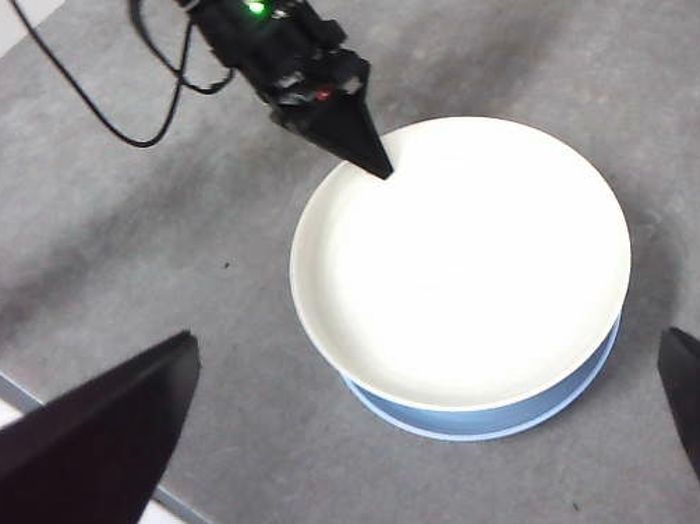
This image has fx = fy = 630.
Prompt: Is the white plate at [466, 265] more than 0.13 m in width? Yes or no?
Response: Yes.

Prompt: Estimate the distance between the camera and the blue plate at [527, 414]. Measure in m. Leave out the unit.
Response: 0.356

Prompt: i need the depth for the white plate at [466, 265]
Measure in m. Leave out the unit.
Response: 0.393

Prompt: Can you measure the white plate at [466, 265] to the blue plate at [527, 414]? Measure in m. Leave out the unit.
Response: 0.094

